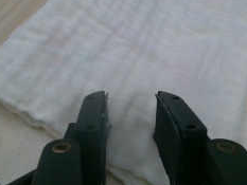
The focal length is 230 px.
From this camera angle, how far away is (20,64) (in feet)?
0.397

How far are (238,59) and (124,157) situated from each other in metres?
0.103

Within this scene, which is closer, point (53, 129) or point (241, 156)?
point (241, 156)

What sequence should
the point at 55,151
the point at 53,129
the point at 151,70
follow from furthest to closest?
1. the point at 151,70
2. the point at 53,129
3. the point at 55,151

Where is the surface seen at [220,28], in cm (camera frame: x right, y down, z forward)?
(6.8, -4.5, 16.6)

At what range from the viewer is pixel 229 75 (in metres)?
0.151

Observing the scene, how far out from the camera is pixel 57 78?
123 millimetres

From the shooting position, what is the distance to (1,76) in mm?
116

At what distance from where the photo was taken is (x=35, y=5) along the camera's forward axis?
0.456ft

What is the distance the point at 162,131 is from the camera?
0.090 m

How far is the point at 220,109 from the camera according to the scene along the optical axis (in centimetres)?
13.8

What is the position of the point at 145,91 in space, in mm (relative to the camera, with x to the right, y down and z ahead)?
(12, -1, 132)

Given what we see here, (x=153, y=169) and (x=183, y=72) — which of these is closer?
(x=153, y=169)

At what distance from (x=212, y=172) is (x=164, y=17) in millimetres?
119

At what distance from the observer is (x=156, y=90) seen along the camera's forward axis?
0.134 metres

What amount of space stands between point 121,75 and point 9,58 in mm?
62

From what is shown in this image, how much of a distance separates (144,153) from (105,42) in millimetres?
69
